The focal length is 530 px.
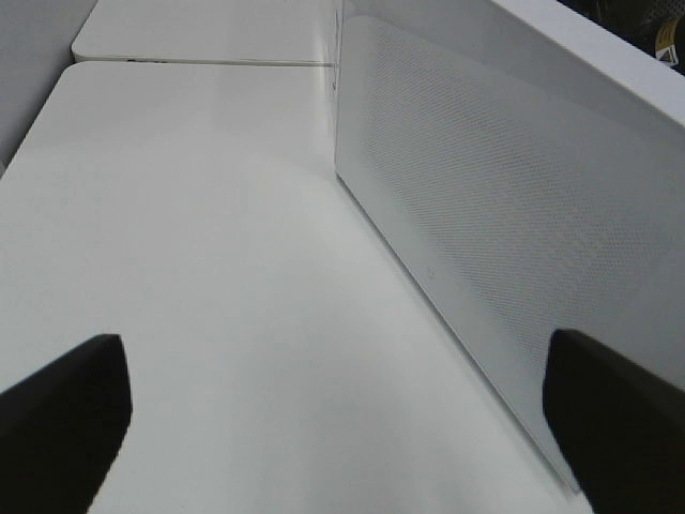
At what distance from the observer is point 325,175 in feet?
1.786

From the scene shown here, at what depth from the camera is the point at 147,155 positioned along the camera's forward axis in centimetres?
56.1

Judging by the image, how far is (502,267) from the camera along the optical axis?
32.9cm

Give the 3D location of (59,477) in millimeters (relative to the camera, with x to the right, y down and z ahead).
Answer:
(-49, 42, 92)

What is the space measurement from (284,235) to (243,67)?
0.299 meters

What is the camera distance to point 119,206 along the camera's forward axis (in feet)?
1.671

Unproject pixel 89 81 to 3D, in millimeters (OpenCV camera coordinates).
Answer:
(-308, -186, 655)

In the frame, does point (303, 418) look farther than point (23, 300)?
No

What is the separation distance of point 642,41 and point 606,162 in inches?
10.38

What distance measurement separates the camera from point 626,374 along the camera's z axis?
0.096 meters

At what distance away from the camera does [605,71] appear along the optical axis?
0.220m

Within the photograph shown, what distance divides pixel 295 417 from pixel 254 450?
35 mm

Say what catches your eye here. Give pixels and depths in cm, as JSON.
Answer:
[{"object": "microwave door", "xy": [481, 215], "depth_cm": 33.2}]

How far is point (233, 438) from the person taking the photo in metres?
0.359

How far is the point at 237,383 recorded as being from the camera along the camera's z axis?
0.385 m

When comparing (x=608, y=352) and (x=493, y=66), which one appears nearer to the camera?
(x=608, y=352)

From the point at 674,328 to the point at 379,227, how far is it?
285mm

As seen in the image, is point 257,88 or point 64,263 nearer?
point 64,263
